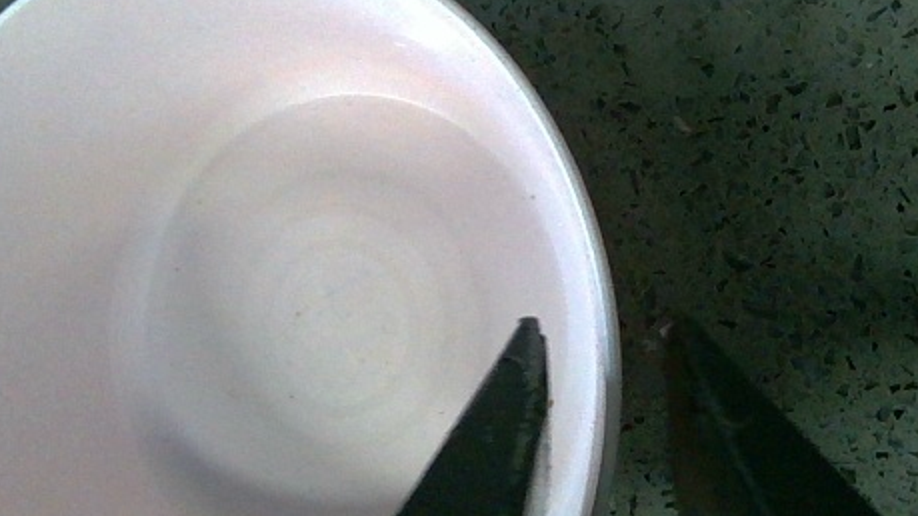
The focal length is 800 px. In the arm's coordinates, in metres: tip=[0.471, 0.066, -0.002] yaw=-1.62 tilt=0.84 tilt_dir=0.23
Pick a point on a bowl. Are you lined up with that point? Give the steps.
Bowl: at (239, 201)
Spot straight below the gripper: (601, 338)
Offset right in the picture ≈ -0.071 m
Offset up in the picture ≈ 0.026 m
Picture right, in the arm's axes = (cos(yaw), sin(yaw)) = (cos(-1.62), sin(-1.62)) = (-0.049, -0.999)
Picture up, in the arm's axes = (-sin(yaw), cos(yaw)) = (0.999, -0.049)
Move = offset right × picture right + offset up × picture up = -0.071 × (-0.049, -0.999) + 0.026 × (0.999, -0.049) = (0.029, 0.070) m
Goal = tip + move = (0.471, 0.066) + (0.029, 0.070) = (0.500, 0.136) m
Distance to move = √(0.029² + 0.070²) = 0.076 m
Lined up (within 0.02 m)? 0.076 ≥ 0.02, so no
